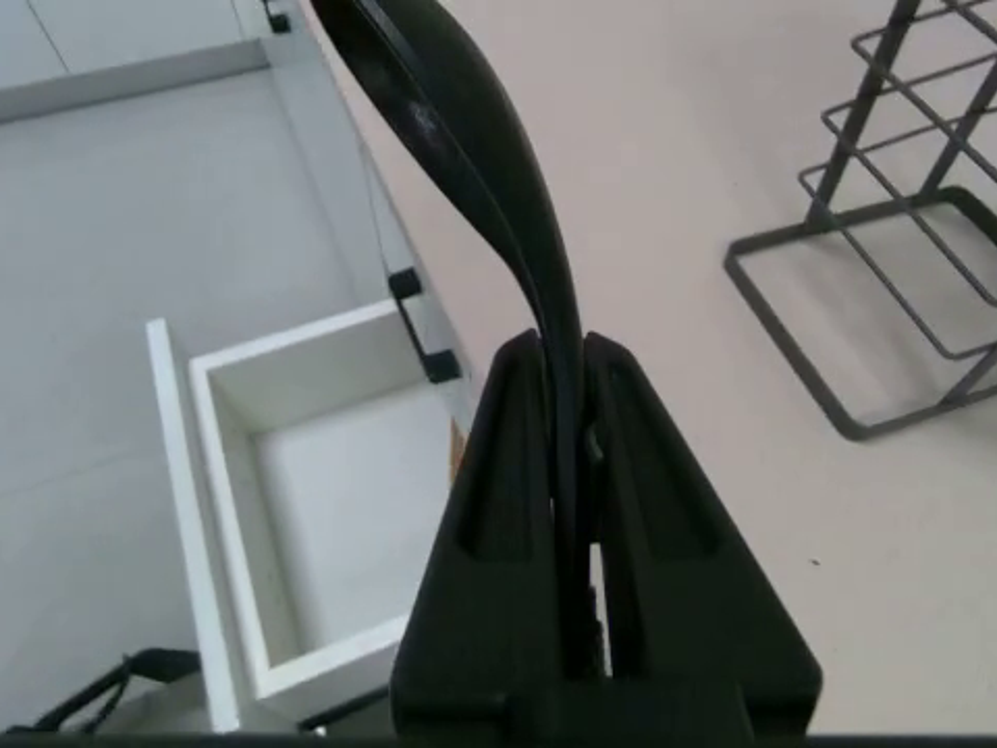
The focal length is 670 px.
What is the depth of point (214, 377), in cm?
64.0
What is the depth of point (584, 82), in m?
0.394
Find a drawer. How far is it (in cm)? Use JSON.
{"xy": [306, 418], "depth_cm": 75.8}
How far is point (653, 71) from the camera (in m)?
0.399
